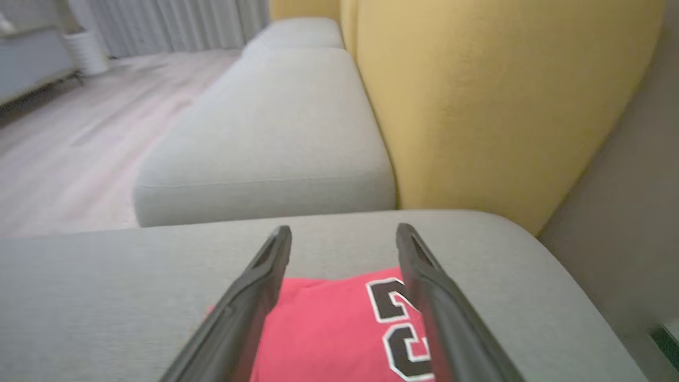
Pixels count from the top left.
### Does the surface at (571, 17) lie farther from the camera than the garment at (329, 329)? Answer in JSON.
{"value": true}

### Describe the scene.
A gripper with two dark fingers is over a light grey upholstered seat, with a red fabric item bearing black and white markings between the fingers. Behind it are another grey cushioned section and a yellow backrest. A pale wood-look floor and grey curtains are visible in the background.

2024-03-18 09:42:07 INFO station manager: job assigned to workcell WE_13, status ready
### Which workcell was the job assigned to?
The job was assigned to workcell WE_13.

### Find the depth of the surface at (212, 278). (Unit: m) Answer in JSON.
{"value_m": 0.299}

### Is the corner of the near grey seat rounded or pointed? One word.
Rounded

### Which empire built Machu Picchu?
The Inca Empire

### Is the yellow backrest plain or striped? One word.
Plain

